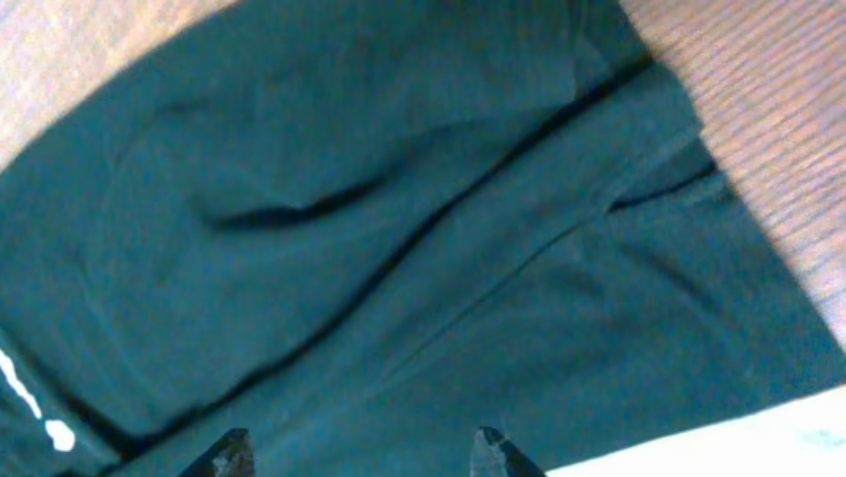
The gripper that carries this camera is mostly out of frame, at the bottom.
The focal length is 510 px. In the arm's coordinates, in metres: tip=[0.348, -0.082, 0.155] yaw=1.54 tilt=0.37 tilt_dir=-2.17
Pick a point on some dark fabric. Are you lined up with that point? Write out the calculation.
Dark fabric: at (375, 235)
Spot straight below the gripper: (466, 286)
Offset right in the picture ≈ -0.047 m
Offset up in the picture ≈ 0.021 m
Picture right, in the arm's axes = (cos(yaw), sin(yaw)) = (cos(1.54), sin(1.54)) = (0.031, 1.000)
Picture up, in the arm's axes = (-sin(yaw), cos(yaw)) = (-1.000, 0.031)
Move = offset right × picture right + offset up × picture up = -0.047 × (0.031, 1.000) + 0.021 × (-1.000, 0.031) = (-0.022, -0.046) m
Target = tip + move = (0.348, -0.082) + (-0.022, -0.046) = (0.326, -0.128) m
Distance to move = √((-0.022)² + (-0.046)²) = 0.051 m
Lined up (within 0.02 m)? 0.051 ≥ 0.02, so no
